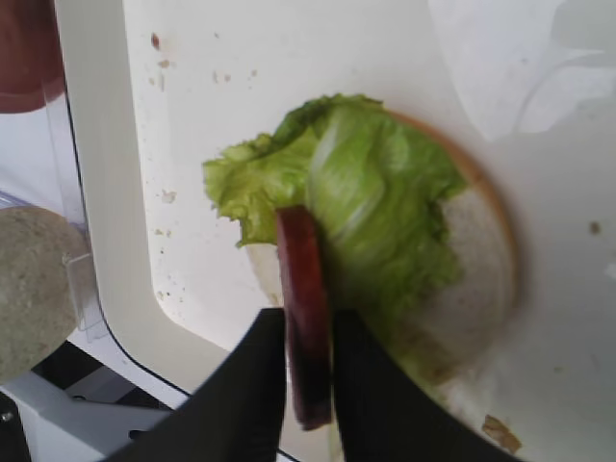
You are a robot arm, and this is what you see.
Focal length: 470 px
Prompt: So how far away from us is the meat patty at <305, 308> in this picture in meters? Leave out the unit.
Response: 0.103

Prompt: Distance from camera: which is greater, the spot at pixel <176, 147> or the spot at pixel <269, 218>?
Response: spot at pixel <176, 147>

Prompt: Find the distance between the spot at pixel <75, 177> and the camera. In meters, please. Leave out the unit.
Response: 0.248

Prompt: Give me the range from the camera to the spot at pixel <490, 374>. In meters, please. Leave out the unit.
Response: 0.149

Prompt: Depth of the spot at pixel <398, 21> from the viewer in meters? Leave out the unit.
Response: 0.130

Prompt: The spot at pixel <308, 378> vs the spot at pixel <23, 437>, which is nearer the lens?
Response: spot at pixel <308, 378>

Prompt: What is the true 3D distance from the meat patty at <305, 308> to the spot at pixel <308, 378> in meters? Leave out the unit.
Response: 0.016

